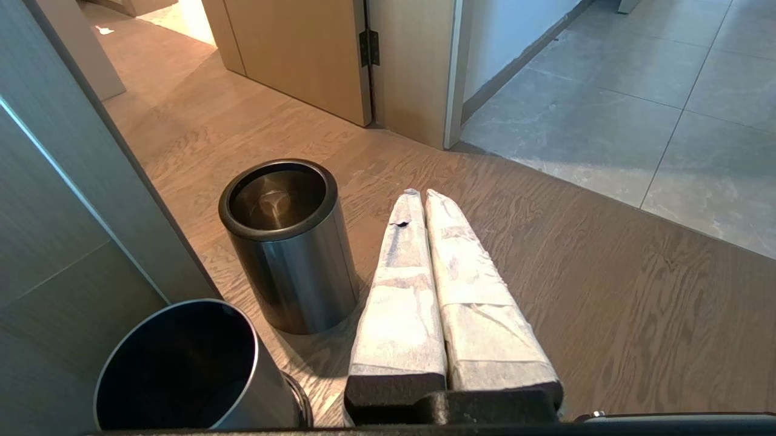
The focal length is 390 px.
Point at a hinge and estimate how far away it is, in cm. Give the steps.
Position in the image: (367, 37)
Edge pixels: (367, 29), (370, 63)
Apparent size = sqrt((370 - 367)**2 + (63 - 29)**2) = 34 px
Actual size ~ 9.5 cm
Depth = focal length * actual size / apparent size = 390 * 9.5 / 34 = 109.0 cm
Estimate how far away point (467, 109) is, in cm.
133.0
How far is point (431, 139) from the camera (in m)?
1.225
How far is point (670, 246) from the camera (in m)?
0.955
